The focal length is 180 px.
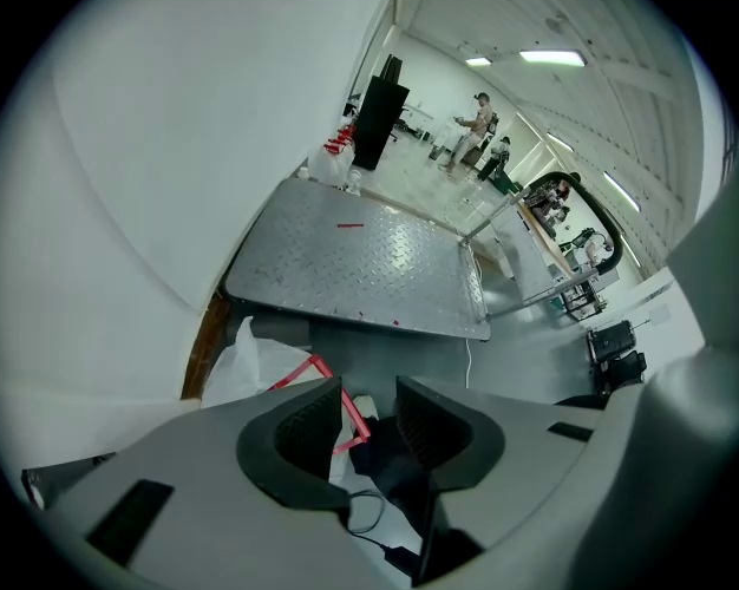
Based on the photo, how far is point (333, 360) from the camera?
2.156ft

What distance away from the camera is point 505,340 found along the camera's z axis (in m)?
1.068

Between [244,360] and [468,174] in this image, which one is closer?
[244,360]

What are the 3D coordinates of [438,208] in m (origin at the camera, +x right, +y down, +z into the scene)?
(0.929, -1.167, 2.161)

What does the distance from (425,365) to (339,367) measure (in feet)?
1.325

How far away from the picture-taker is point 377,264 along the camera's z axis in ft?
2.231

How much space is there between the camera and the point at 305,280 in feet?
1.798

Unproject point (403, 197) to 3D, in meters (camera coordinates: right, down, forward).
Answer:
(0.400, -1.159, 1.934)

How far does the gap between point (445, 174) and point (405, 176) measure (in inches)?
62.94

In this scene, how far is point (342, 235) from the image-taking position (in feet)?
2.228

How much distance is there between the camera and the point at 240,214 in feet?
1.611

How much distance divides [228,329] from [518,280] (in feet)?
3.607

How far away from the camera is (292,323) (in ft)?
1.927

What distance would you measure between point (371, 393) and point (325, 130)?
1.707 m

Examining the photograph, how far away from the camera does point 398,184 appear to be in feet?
6.818

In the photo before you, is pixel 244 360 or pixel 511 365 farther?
pixel 511 365

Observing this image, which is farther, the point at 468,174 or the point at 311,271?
the point at 468,174
